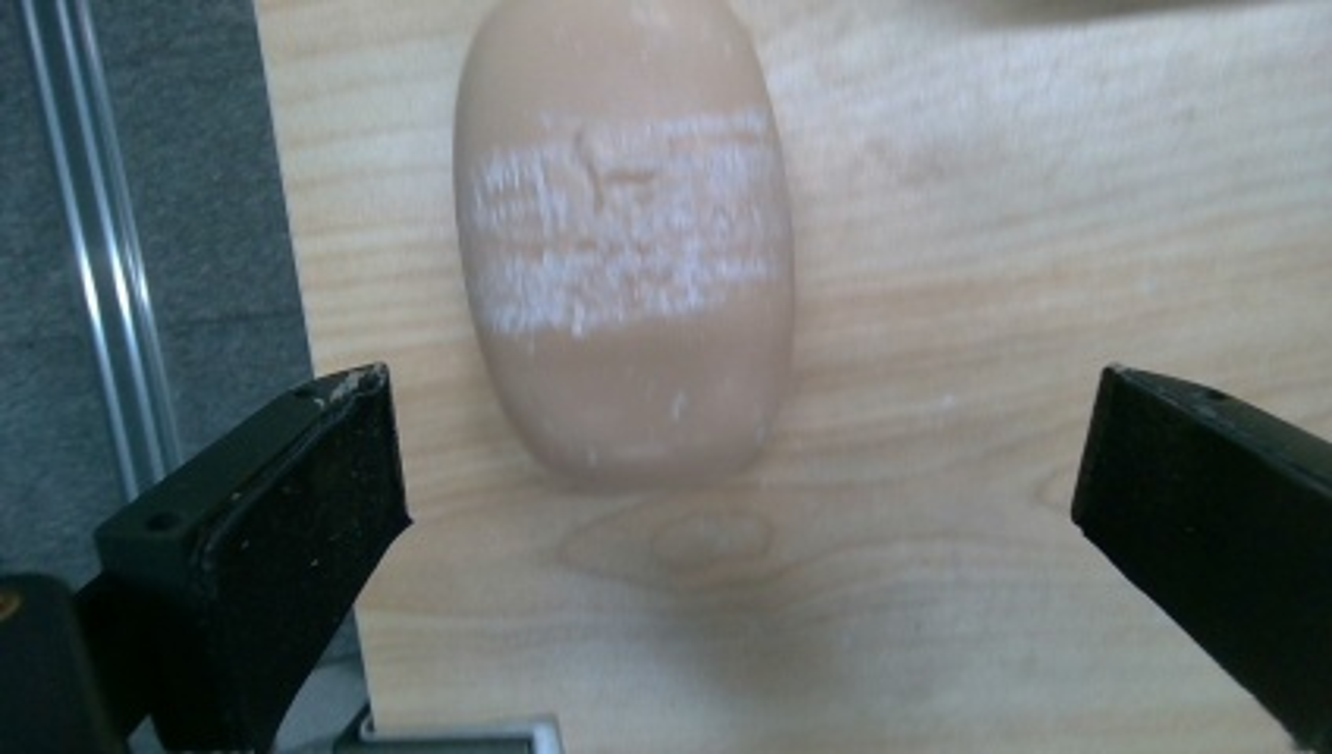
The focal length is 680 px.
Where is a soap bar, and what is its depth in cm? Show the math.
Location: (623, 174)
Edge pixels: (460, 243), (790, 243)
Size in the image = 790 - 460 = 330 px
Actual size ≈ 5.5 cm
Depth = focal length × actual size / size in the image = 680 × 5.5 / 330 = 11.3 cm
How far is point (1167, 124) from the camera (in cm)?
12.6
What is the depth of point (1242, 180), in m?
0.126
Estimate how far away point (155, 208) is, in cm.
81.1
